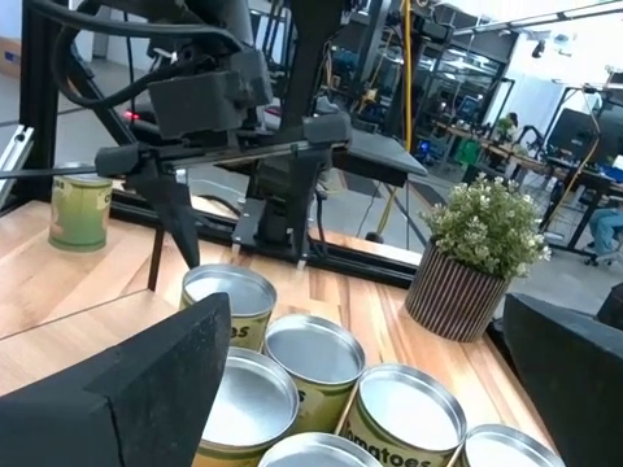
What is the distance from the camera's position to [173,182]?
31.5 centimetres

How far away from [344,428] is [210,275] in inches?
5.71

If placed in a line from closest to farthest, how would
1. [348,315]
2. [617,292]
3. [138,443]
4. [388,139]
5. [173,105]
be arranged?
1. [138,443]
2. [173,105]
3. [348,315]
4. [388,139]
5. [617,292]

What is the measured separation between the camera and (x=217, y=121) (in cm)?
25.2

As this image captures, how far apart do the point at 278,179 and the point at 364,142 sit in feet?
1.926

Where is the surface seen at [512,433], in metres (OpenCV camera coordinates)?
(0.120, 0.120, 0.241)

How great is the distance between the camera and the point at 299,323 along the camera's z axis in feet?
0.947

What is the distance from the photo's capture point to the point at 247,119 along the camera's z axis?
285 mm

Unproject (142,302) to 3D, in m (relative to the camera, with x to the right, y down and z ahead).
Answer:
(-0.168, 0.069, 0.426)

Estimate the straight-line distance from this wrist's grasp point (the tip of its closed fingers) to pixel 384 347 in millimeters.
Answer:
454

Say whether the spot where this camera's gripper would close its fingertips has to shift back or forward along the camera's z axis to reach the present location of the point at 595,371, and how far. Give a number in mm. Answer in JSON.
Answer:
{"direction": "back", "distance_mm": 34}

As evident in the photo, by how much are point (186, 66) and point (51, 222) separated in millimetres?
371

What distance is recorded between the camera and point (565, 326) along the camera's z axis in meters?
0.082

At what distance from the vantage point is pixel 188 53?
0.896ft

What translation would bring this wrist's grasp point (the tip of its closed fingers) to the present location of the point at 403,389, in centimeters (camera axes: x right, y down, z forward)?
(3.9, 7.6, 14.4)

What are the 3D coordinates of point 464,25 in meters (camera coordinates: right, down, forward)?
(1.682, -2.294, 4.515)

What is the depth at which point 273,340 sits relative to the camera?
10.49 inches

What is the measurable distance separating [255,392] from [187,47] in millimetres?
213

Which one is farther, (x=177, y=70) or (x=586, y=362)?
(x=177, y=70)

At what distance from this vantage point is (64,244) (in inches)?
21.07

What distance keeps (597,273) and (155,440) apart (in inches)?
181.59

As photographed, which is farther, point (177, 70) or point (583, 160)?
point (583, 160)

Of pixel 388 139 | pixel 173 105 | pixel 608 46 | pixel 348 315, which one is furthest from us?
pixel 608 46

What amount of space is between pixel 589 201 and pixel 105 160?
439.6cm

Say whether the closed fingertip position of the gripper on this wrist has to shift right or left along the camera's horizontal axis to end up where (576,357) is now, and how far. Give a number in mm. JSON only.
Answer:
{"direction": "right", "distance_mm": 35}

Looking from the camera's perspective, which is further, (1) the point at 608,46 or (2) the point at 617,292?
(1) the point at 608,46

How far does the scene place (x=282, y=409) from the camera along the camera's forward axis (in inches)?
8.46
